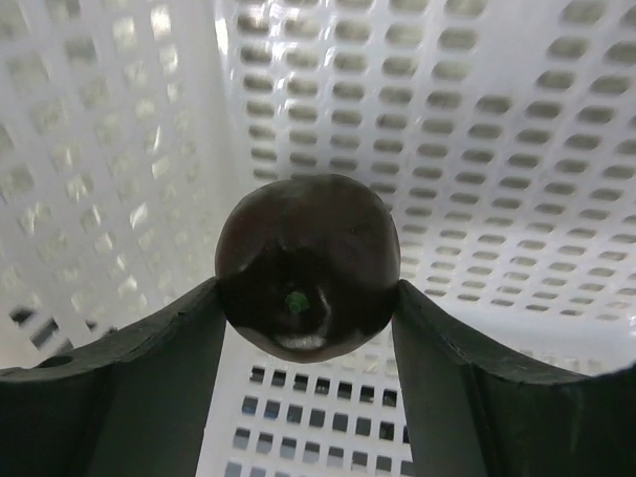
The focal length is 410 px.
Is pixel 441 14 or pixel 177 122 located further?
pixel 177 122

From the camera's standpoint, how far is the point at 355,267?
123 mm

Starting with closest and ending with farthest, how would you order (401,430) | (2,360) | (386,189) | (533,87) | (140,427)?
1. (140,427)
2. (2,360)
3. (533,87)
4. (386,189)
5. (401,430)

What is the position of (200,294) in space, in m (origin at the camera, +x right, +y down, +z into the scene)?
(-0.035, 0.017, 0.123)

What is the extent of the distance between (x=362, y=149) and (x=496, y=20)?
5.8cm

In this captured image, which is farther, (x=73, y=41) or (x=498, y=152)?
(x=498, y=152)

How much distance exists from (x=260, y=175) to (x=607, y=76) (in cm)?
12.2

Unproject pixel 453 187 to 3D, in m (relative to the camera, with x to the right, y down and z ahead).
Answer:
(0.051, -0.020, 0.156)

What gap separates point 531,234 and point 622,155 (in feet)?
0.14

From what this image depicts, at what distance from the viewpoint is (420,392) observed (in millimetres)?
103

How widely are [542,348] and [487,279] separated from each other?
1.85 inches

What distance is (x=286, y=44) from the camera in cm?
13.1

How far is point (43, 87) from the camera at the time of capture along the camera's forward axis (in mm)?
94

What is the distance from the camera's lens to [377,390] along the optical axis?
19.4cm

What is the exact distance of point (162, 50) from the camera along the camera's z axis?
0.403ft

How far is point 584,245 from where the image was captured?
0.533 ft

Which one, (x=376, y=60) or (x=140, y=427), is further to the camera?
(x=376, y=60)

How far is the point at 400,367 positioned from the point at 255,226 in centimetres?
6.3

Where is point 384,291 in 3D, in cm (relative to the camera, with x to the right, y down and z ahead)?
(2.1, 1.7, 13.0)

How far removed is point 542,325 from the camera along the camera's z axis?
0.645ft

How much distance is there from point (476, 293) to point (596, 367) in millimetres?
63

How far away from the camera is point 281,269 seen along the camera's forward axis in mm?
124

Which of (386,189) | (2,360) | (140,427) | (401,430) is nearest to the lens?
(140,427)
